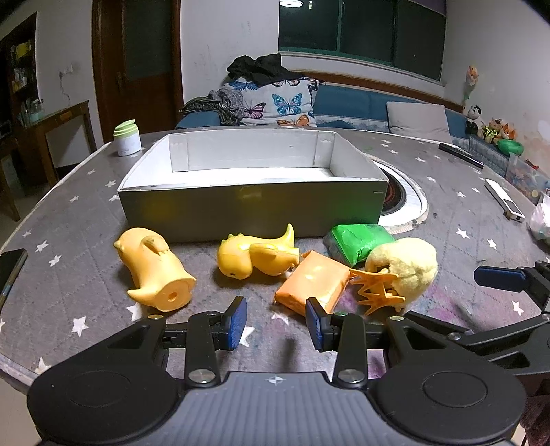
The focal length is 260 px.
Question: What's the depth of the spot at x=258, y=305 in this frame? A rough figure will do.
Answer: Maybe 0.21 metres.

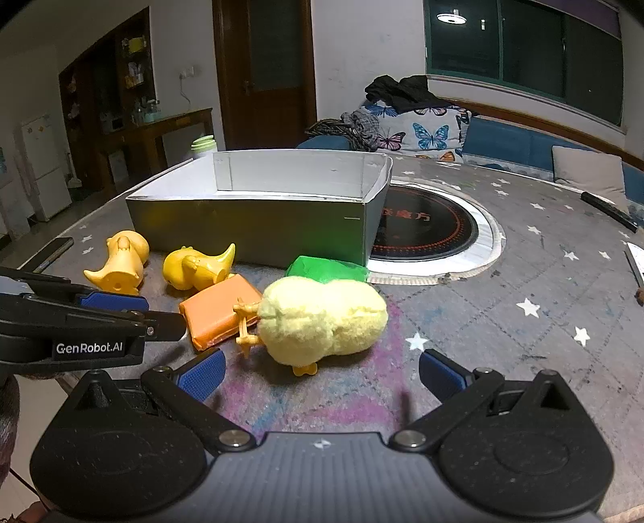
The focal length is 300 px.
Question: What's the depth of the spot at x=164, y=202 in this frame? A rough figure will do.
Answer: Maybe 0.27 metres.

